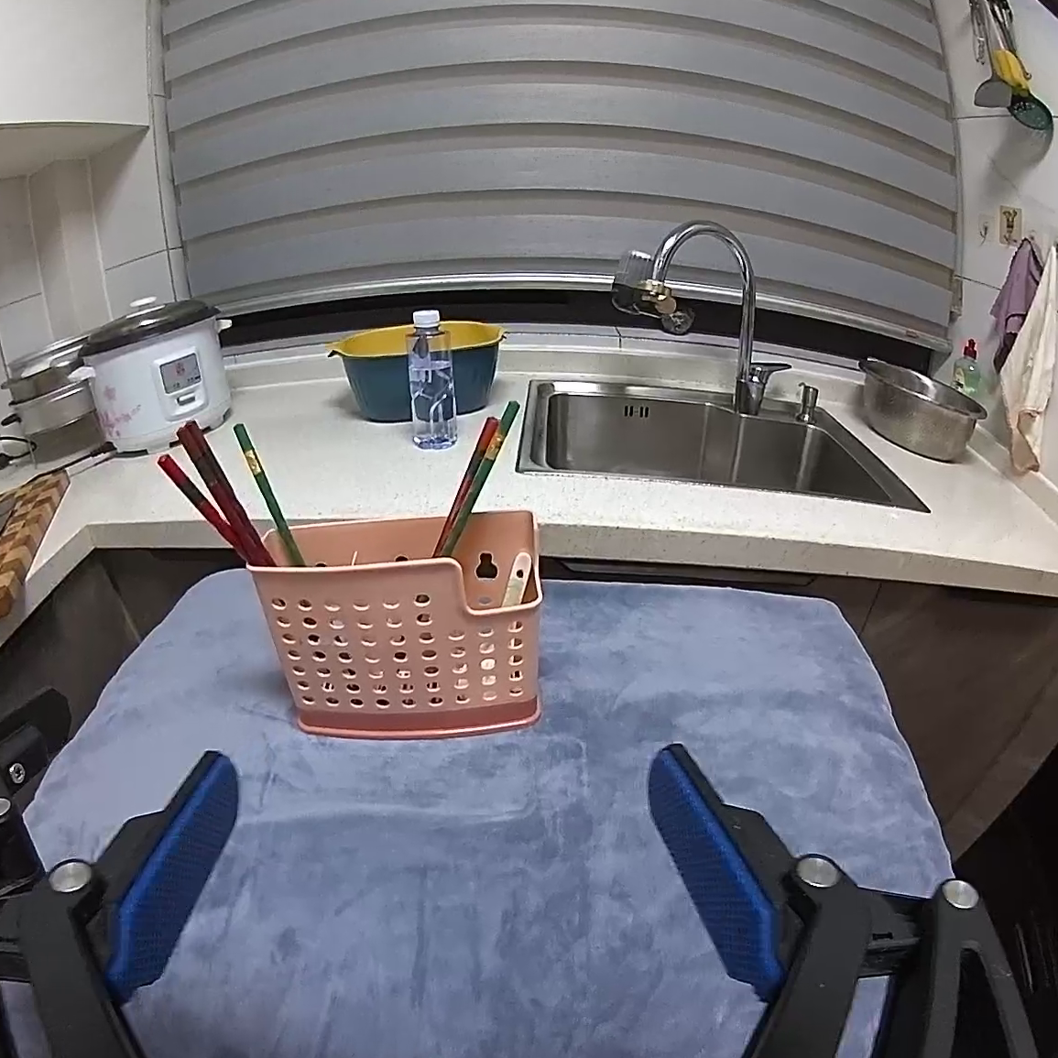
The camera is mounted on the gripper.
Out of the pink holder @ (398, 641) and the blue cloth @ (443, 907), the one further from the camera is the pink holder.
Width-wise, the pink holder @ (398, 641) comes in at 7.0 inches.
